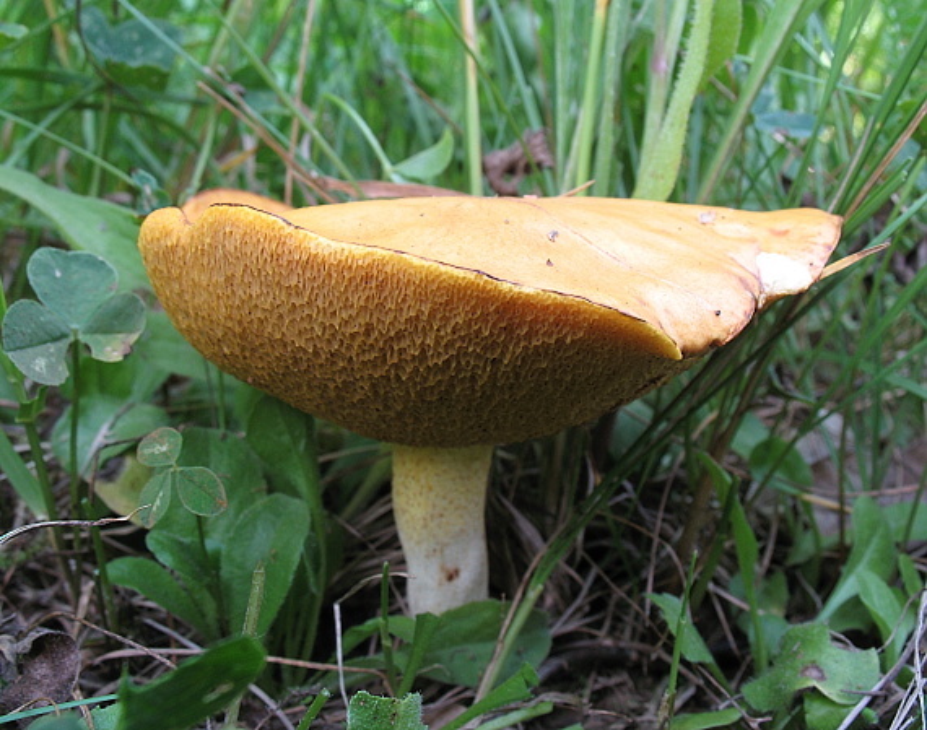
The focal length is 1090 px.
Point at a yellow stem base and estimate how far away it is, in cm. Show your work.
Pixel: (443, 524)
Opposite edges: (438, 449), (446, 610)
Span in pixels = √((446 - 438)² + (610 - 449)²) = 161 px
Actual span ≈ 2.7 cm
Distance = focal length · actual span / span in pixels = 1090 · 2.7 / 161 = 18.3 cm
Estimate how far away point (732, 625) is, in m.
0.192
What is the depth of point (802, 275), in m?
0.147
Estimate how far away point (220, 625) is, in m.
0.169
